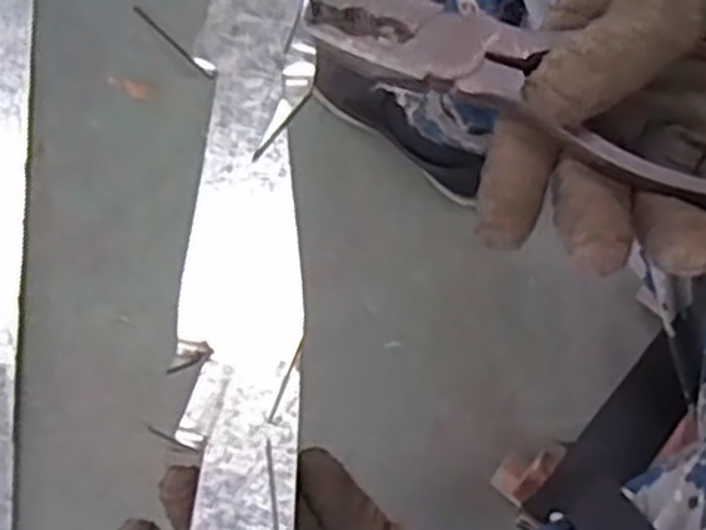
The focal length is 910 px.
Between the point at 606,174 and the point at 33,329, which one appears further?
the point at 33,329

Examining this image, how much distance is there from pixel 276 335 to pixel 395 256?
562 millimetres

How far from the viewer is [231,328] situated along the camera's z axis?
0.337 metres

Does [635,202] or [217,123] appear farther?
[217,123]

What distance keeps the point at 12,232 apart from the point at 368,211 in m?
0.347

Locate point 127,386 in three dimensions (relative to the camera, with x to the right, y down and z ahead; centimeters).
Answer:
(-21.3, 11.5, 89.3)

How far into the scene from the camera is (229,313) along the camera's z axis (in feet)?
1.103

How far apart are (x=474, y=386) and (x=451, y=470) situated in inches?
3.29

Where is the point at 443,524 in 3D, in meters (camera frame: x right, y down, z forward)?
(0.084, 0.239, 0.832)

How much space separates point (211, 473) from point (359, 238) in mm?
559

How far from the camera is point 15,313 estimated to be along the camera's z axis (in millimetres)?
906

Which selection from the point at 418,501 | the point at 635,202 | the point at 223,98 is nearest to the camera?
the point at 635,202

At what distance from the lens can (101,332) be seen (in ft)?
2.970

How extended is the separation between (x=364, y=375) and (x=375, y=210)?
0.161 m

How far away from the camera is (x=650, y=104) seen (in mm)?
308

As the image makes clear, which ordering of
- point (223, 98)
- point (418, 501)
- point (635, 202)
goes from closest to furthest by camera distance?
1. point (635, 202)
2. point (223, 98)
3. point (418, 501)

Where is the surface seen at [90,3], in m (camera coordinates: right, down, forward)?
(-0.268, -0.269, 0.966)

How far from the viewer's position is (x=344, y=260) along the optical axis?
88.6cm

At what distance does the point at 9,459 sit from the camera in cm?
88.5

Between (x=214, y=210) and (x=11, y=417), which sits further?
(x=11, y=417)

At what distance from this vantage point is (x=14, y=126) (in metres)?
0.944

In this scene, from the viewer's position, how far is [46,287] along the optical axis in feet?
3.000

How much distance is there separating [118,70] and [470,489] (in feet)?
1.793
